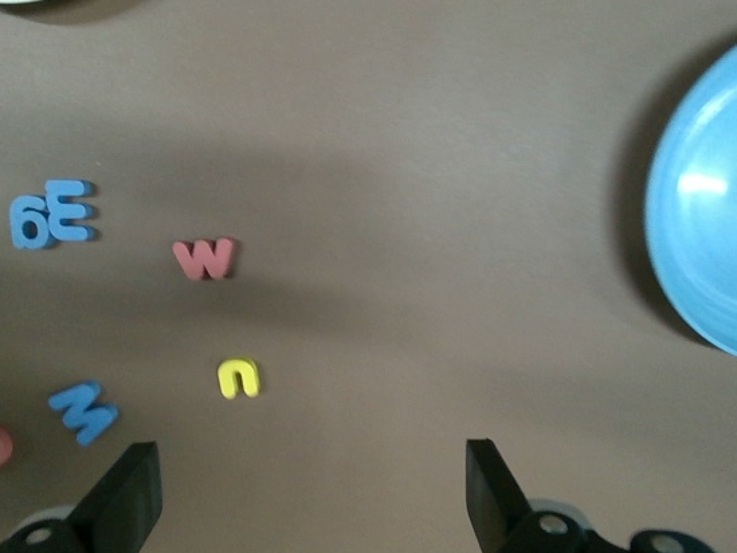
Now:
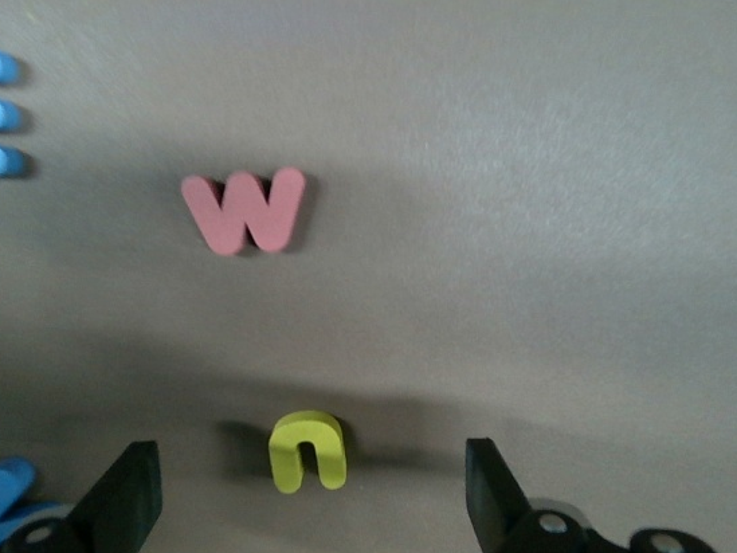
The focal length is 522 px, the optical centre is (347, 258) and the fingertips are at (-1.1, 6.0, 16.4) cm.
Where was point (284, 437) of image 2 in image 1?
[225, 369]
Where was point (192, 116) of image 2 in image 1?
[177, 210]
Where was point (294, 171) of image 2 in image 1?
[226, 239]
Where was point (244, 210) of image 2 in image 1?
[203, 258]
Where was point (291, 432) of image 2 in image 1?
[229, 367]
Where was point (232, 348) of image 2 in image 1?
[199, 324]
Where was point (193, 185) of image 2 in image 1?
[178, 246]
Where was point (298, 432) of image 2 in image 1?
[233, 367]
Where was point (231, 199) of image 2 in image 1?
[196, 253]
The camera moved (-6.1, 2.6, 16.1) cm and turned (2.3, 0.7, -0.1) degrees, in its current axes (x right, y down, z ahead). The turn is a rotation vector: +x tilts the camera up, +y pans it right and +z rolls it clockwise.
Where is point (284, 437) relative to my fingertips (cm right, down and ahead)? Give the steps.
In image 1: (225, 369)
Lens distortion: small
Corrected for the turn = (225, 369) rotated by (-2.3, -0.7, 0.1) degrees = (217, 391)
Disparity in x = 217 - 284 = -67 px
Pixels from centre = 217 - 347 = -130 px
Depth = (focal length × move right - pixels from centre × move ahead) / disparity = (522 × (-6.1) - (-130) × 16.1) / (-67) = (-3184.2 - (-2093)) / (-67) = -1091.2 / (-67) = 16.3 cm
Right of the camera = (x - centre x) × depth / focal length = (284 - 347) × 16.3 / 522 = -2.0 cm
Down from the camera = (y - centre y) × depth / focal length = (437 - 258) × 16.3 / 522 = 5.6 cm
Offset = (right, down, depth) - fingertips = (-2.0, 5.6, 16.3) - (-1.1, 6.0, 16.4) = (-0.9, -0.4, -0.1) cm
Is that point where the fingertips would close? yes
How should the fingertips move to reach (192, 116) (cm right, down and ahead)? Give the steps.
In image 1: (177, 210)
Lens distortion: small
Corrected for the turn = (177, 210) rotated by (-2.3, -0.7, 0.1) degrees = (170, 231)
Disparity in y = 231 - 116 = 115 px
Pixels from centre = 231 - 258 = -27 px
Depth = (focal length × move down - pixels from centre × move ahead) / disparity = (522 × 2.6 - (-27) × 16.1) / 115 = (1357.2 - (-434.7)) / 115 = 1791.9 / 115 = 15.6 cm
Right of the camera = (x - centre x) × depth / focal length = (192 - 347) × 15.6 / 522 = -4.6 cm
Down from the camera = (y - centre y) × depth / focal length = (116 - 258) × 15.6 / 522 = -4.2 cm
Offset = (right, down, depth) - fingertips = (-4.6, -4.2, 15.6) - (-1.1, 6.0, 16.4) = (-3.5, -10.2, -0.8) cm
Is that point where the fingertips would close? no
